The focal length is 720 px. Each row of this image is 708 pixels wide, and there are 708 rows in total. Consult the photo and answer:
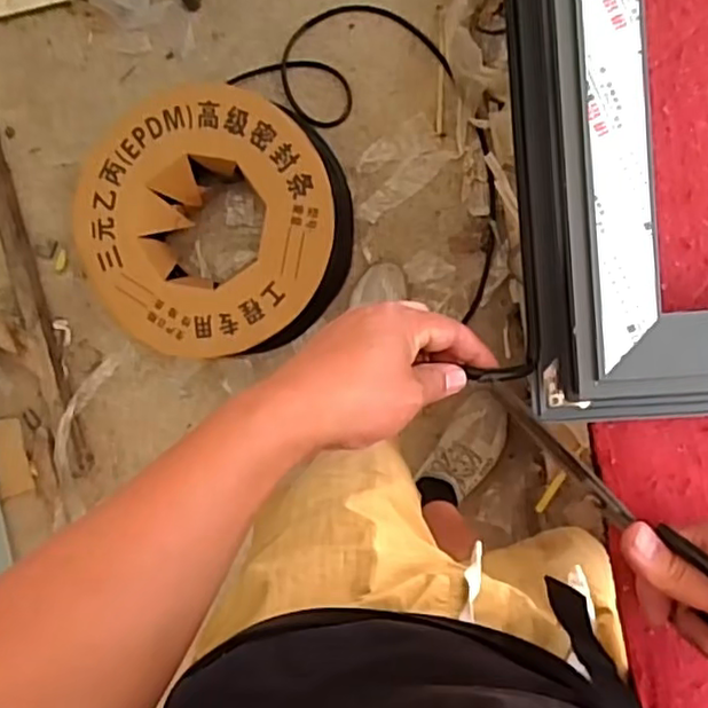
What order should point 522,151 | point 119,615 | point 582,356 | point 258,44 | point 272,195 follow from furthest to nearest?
point 258,44 > point 272,195 > point 522,151 > point 582,356 > point 119,615

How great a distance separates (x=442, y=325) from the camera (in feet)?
1.514

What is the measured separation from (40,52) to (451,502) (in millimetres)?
1169

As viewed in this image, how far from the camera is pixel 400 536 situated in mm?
637

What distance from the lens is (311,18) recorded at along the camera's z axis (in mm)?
1342

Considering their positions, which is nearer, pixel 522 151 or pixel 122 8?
pixel 522 151

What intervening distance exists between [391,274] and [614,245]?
88.2 centimetres

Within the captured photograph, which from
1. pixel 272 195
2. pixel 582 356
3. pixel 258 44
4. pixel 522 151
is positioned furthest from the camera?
pixel 258 44

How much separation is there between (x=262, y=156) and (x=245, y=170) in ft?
0.128

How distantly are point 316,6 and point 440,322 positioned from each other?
107.4cm

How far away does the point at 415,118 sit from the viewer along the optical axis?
132.0cm

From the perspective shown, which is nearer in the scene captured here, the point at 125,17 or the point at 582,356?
the point at 582,356

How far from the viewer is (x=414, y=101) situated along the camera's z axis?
132.0 cm

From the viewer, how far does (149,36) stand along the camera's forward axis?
1395 millimetres

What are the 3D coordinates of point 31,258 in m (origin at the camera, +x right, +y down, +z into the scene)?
(-0.634, -0.188, 1.422)

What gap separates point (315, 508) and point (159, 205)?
2.619 feet

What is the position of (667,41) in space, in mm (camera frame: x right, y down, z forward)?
(202, -202, 467)

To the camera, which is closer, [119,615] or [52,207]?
[119,615]

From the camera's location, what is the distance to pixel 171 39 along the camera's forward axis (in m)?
1.389

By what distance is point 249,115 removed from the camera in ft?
4.007

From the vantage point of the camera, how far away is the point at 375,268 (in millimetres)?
1311

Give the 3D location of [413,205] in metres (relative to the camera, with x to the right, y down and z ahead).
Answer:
(0.108, -0.273, 1.329)

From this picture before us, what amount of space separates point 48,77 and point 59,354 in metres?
0.548
